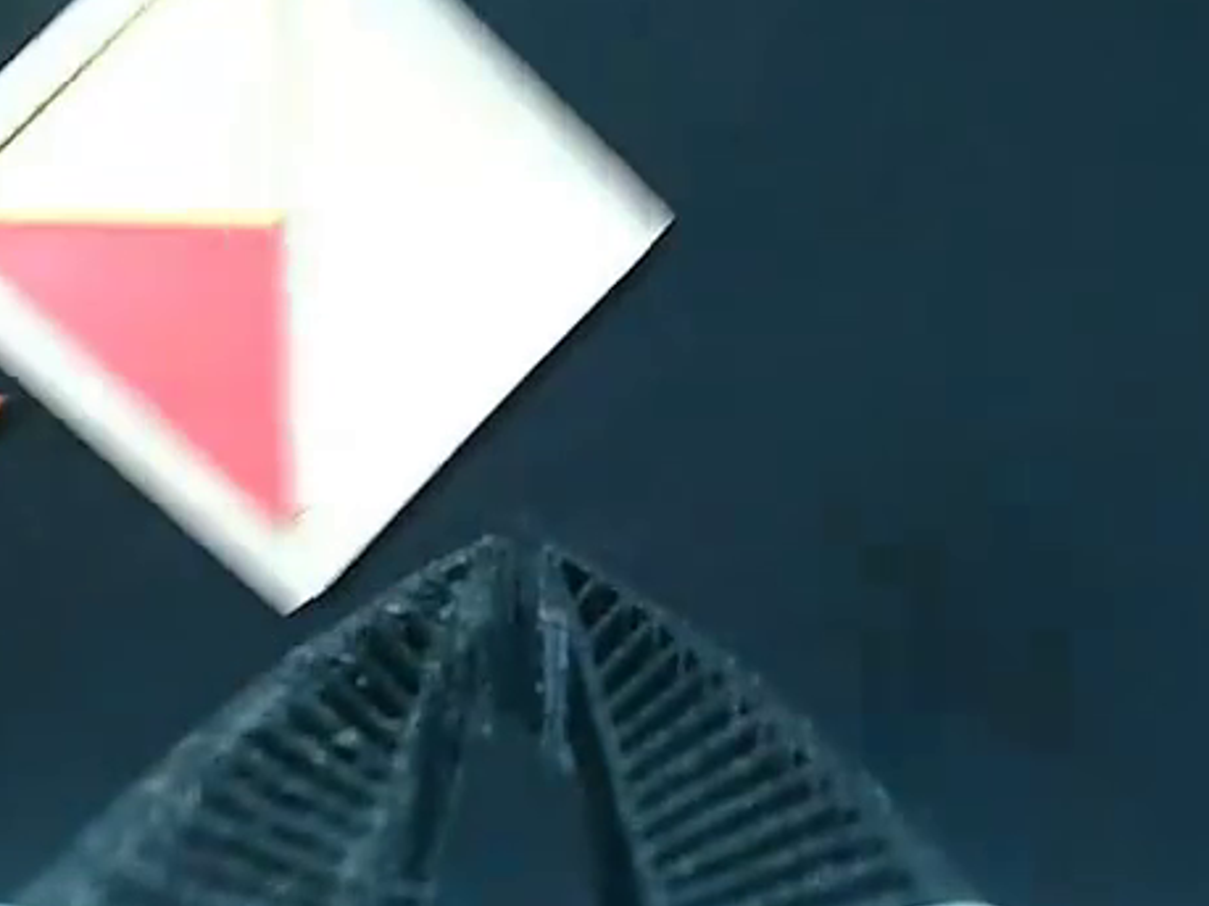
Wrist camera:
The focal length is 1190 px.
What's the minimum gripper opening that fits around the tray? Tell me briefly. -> 122 mm wide.
